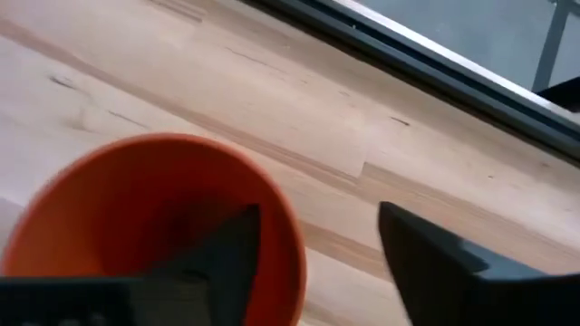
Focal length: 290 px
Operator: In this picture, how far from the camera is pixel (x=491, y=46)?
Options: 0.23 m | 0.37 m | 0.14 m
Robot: 0.23 m
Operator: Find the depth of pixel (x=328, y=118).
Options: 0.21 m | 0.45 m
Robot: 0.21 m
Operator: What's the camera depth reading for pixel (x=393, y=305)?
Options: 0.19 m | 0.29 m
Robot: 0.19 m
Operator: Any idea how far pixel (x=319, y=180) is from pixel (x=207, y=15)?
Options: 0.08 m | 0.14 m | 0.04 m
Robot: 0.14 m
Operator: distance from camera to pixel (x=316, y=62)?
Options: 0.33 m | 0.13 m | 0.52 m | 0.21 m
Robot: 0.21 m
